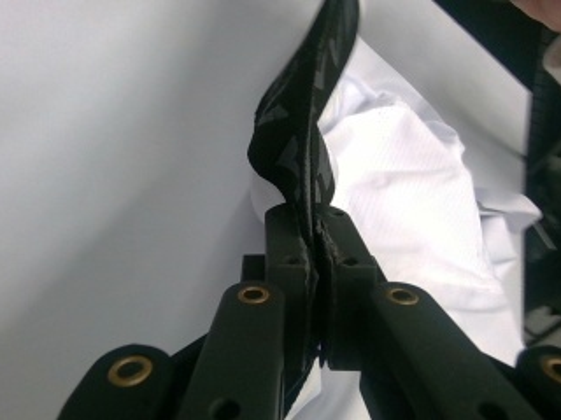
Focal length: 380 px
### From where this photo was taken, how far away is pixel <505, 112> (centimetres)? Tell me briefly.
The range from the camera to pixel <505, 112> is 39.3 cm.

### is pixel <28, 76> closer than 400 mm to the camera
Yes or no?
yes

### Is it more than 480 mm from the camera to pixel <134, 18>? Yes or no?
no

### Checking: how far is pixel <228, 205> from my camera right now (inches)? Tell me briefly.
In this image, the depth of pixel <228, 205> is roughly 7.2 in.

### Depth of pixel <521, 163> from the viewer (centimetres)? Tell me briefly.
The distance between the lens and pixel <521, 163> is 36.5 cm.

